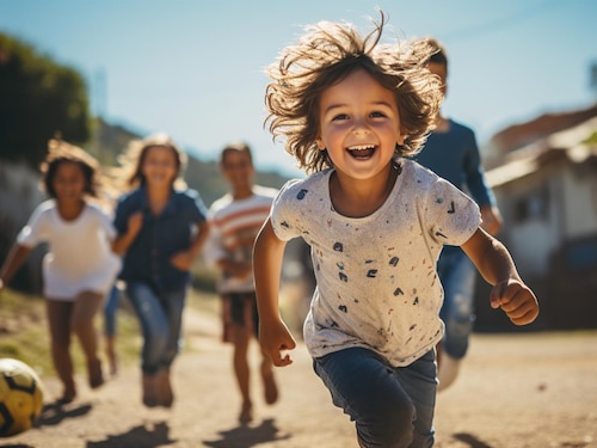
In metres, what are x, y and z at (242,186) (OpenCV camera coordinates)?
(-0.46, -0.31, 6.57)

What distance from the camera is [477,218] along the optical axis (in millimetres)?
2904

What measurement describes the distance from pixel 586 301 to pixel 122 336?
11897 mm

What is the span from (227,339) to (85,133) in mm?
19168

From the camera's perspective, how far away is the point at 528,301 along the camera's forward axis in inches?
97.9

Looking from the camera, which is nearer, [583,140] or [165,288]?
[165,288]

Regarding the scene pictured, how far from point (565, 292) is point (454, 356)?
1623 cm

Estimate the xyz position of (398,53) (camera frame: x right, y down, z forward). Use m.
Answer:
(0.41, -0.71, 3.26)

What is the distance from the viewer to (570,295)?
2003cm

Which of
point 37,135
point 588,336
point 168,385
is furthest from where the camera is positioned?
point 37,135

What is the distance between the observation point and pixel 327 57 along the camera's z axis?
3.18 m

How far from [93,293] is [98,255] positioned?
0.39 meters

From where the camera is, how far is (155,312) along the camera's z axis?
6.01 metres

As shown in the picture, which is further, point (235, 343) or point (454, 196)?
point (235, 343)

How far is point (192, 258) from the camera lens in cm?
617

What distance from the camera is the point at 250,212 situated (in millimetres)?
6470

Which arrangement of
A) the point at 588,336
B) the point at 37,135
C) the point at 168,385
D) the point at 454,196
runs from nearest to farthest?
the point at 454,196 → the point at 168,385 → the point at 588,336 → the point at 37,135

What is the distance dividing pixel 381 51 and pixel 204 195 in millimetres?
50275

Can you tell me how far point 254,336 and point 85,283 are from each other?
5.14 ft

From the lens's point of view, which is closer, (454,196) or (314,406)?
(454,196)

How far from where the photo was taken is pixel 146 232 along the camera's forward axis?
246 inches

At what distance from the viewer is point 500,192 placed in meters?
25.9

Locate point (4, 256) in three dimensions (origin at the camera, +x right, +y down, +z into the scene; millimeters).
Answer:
(-5499, 602, 14864)
